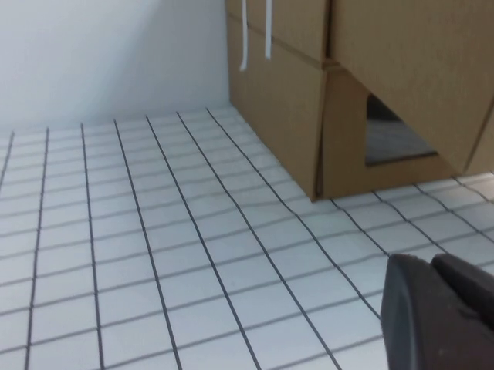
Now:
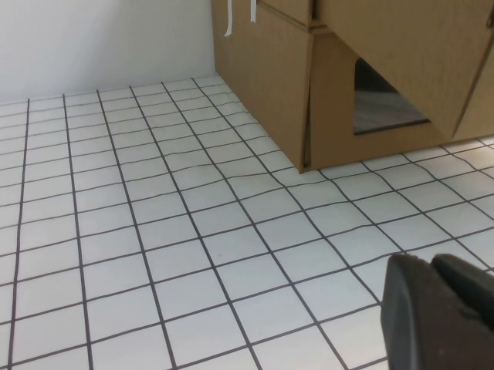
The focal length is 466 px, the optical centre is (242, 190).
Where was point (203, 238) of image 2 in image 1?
[216, 266]
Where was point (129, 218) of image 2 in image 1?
[143, 245]
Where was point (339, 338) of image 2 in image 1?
[351, 369]
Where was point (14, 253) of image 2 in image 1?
[30, 280]
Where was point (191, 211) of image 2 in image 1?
[204, 239]
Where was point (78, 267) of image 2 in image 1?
[93, 294]
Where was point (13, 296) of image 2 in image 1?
[29, 321]
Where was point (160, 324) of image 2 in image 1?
[172, 351]
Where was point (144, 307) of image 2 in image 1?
[157, 333]
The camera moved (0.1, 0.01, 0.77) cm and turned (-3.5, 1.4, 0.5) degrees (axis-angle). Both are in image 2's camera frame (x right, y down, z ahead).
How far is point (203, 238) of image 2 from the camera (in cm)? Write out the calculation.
Match in image 1: (216, 266)
Lens distortion: small
Corrected for the turn = (216, 266) rotated by (3.5, -1.4, -0.5) degrees = (205, 237)
Disparity in x = 205 - 203 = 2 px, too small to triangulate
Estimated depth: about 40.3 cm
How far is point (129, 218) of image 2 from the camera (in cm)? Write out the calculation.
Match in image 1: (143, 245)
Lens distortion: small
Corrected for the turn = (143, 245) rotated by (3.5, -1.4, -0.5) degrees = (132, 217)
Disparity in x = 132 - 129 = 3 px, too small to triangulate
Estimated depth: about 42.9 cm
